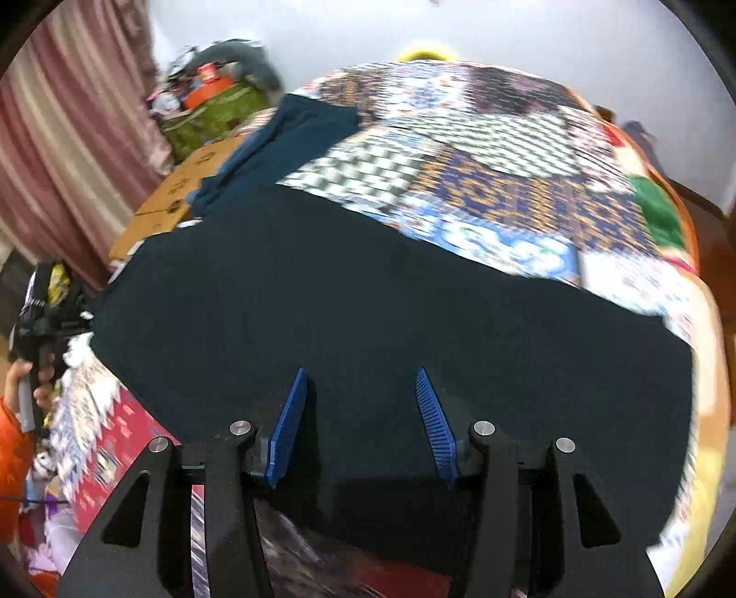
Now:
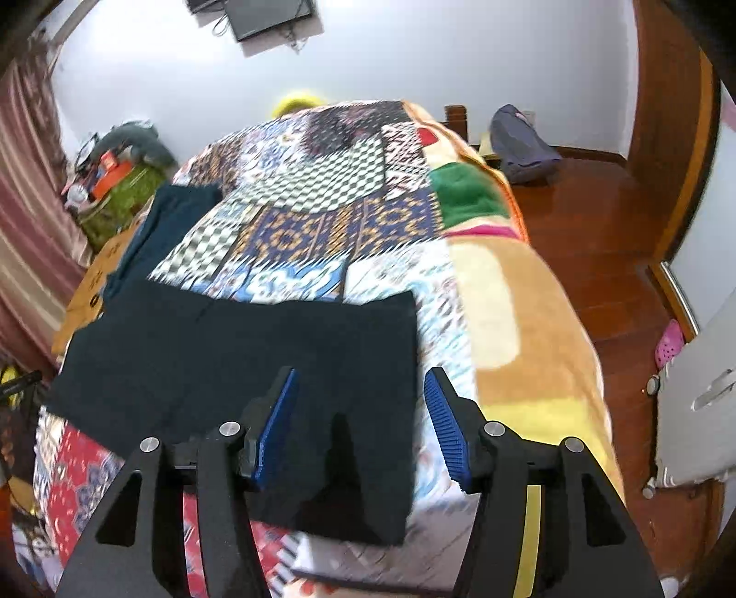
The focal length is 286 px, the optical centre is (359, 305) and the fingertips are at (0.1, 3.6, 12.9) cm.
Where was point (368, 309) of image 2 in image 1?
[648, 325]
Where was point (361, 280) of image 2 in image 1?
[606, 280]
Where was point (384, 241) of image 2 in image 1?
[605, 238]
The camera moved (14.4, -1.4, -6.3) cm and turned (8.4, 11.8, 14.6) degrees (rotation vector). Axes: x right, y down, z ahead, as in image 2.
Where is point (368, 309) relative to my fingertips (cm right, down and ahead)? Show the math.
Same point in image 1: (648, 325)
Lens distortion: too large to triangulate
Depth ≈ 20.8 cm
Right of the camera = (x - centre x) * depth / focal length = (368 - 359) * 20.8 / 286 = 0.7 cm
Down from the camera = (y - centre y) * depth / focal length = (309 - 305) * 20.8 / 286 = 0.3 cm
Offset = (right, down, depth) - fingertips = (0.7, 0.3, 20.8) - (0.1, 3.6, 12.9) = (0.6, -3.3, 7.9) cm
Would the fingertips close on that exact spot? no
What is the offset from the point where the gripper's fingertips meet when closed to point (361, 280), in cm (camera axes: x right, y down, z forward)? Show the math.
Same point in image 1: (606, 280)
Lens distortion: too large to triangulate
Depth ≈ 26.0 cm
Right of the camera = (x - centre x) * depth / focal length = (361 - 359) * 26.0 / 286 = 0.2 cm
Down from the camera = (y - centre y) * depth / focal length = (280 - 305) * 26.0 / 286 = -2.3 cm
Offset = (right, down, depth) - fingertips = (0.2, -2.3, 26.0) - (0.1, 3.6, 12.9) = (0.1, -5.9, 13.1) cm
Would the fingertips close on that exact spot? no
